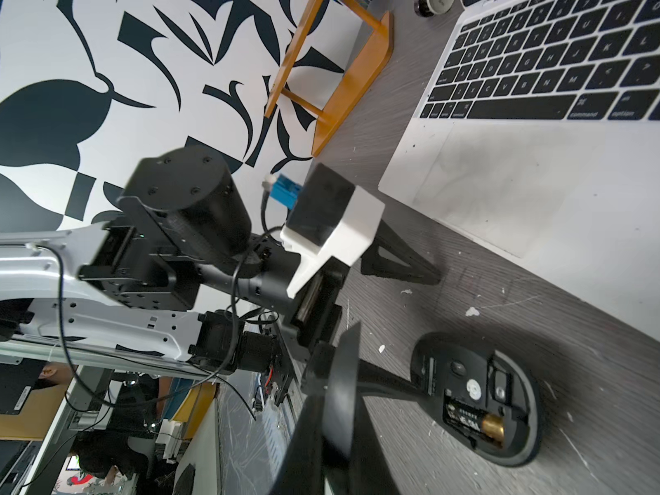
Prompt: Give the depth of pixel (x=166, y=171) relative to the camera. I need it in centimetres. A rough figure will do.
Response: Pixel (x=166, y=171) sits about 18 centimetres away.

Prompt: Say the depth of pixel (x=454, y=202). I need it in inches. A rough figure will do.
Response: Roughly 10 inches.

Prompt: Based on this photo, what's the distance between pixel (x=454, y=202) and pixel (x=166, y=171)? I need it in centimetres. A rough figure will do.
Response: Around 23 centimetres.

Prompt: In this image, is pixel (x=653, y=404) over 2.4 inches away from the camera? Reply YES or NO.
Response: YES

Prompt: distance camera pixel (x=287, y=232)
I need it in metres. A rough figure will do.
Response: Depth: 0.14 metres.

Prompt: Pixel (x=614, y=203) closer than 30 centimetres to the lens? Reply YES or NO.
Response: YES

